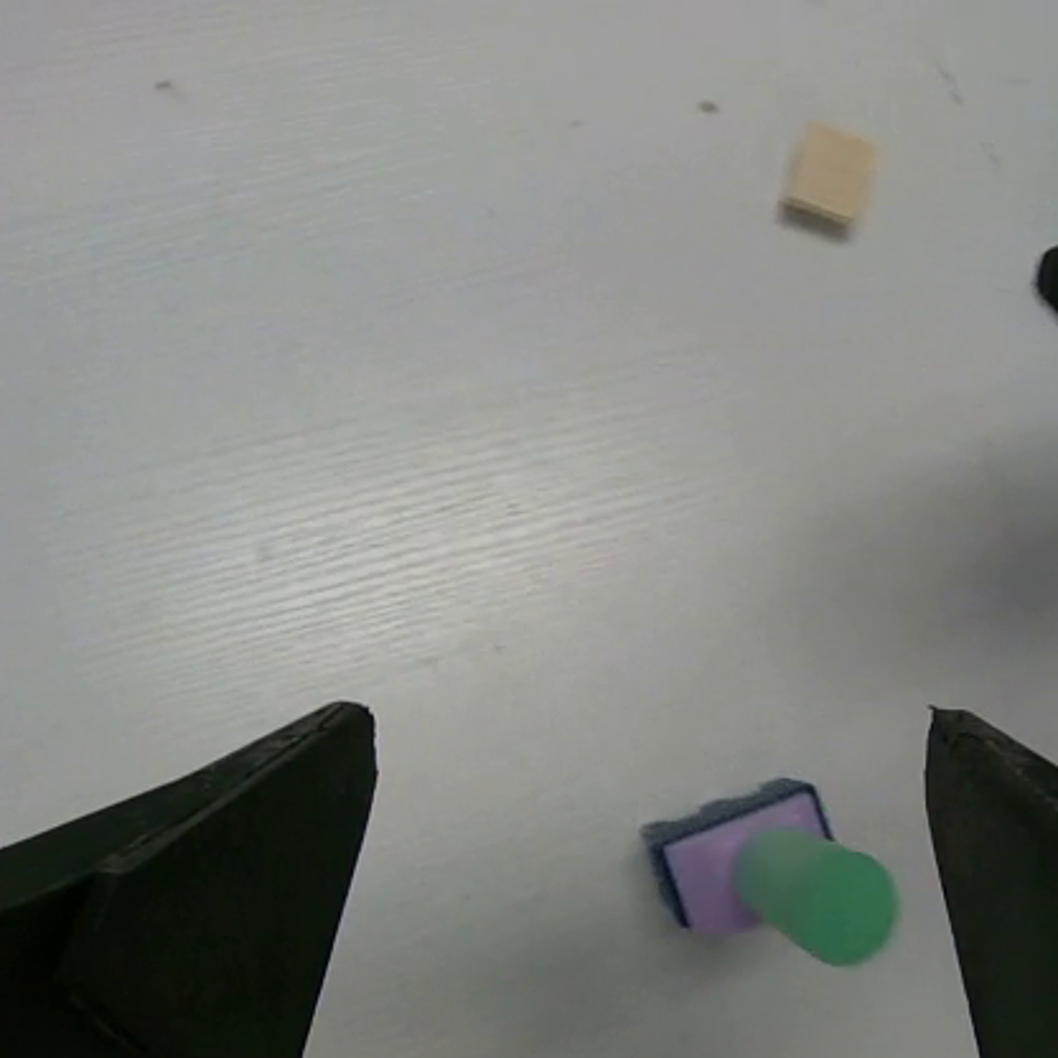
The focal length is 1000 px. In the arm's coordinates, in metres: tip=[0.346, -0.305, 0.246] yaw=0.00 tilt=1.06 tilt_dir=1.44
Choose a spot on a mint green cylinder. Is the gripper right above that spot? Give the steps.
Mint green cylinder: at (815, 888)
Going straight down, the gripper lands at: (525, 759)
Error right in the picture ≈ 0.065 m
Error up in the picture ≈ -0.035 m
Picture right, in the arm's axes = (cos(yaw), sin(yaw)) = (cos(0.00), sin(0.00)) = (1.000, 0.000)
Picture up, in the arm's axes = (-sin(yaw), cos(yaw)) = (0.000, 1.000)
Move = error right × picture right + error up × picture up = 0.065 × (1.000, 0.000) + (-0.035) × (0.000, 1.000) = (0.065, -0.035) m
New position = tip + move = (0.346, -0.305) + (0.065, -0.035) = (0.411, -0.340) m
Length of the move = √(0.065² + (-0.035)²) = 0.074 m
Lined up (within 0.02 m)? 0.074 ≥ 0.02, so no
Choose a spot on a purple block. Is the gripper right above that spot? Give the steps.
Purple block: at (703, 855)
Going straight down, the gripper lands at: (525, 759)
Error right in the picture ≈ 0.052 m
Error up in the picture ≈ -0.031 m
Picture right, in the arm's axes = (cos(yaw), sin(yaw)) = (cos(0.00), sin(0.00)) = (1.000, 0.000)
Picture up, in the arm's axes = (-sin(yaw), cos(yaw)) = (0.000, 1.000)
Move = error right × picture right + error up × picture up = 0.052 × (1.000, 0.000) + (-0.031) × (0.000, 1.000) = (0.052, -0.031) m
New position = tip + move = (0.346, -0.305) + (0.052, -0.031) = (0.398, -0.336) m
Length of the move = √(0.052² + (-0.031)²) = 0.061 m
Lined up (within 0.02 m)? 0.061 ≥ 0.02, so no
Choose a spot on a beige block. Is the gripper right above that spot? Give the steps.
Beige block: at (832, 174)
Going straight down, the gripper lands at: (525, 759)
Error right in the picture ≈ 0.113 m
Error up in the picture ≈ 0.233 m
Picture right, in the arm's axes = (cos(yaw), sin(yaw)) = (cos(0.00), sin(0.00)) = (1.000, 0.000)
Picture up, in the arm's axes = (-sin(yaw), cos(yaw)) = (0.000, 1.000)
Move = error right × picture right + error up × picture up = 0.113 × (1.000, 0.000) + 0.233 × (0.000, 1.000) = (0.113, 0.233) m
New position = tip + move = (0.346, -0.305) + (0.113, 0.233) = (0.459, -0.072) m
Length of the move = √(0.113² + 0.233²) = 0.259 m
Lined up (within 0.02 m)? 0.259 ≥ 0.02, so no
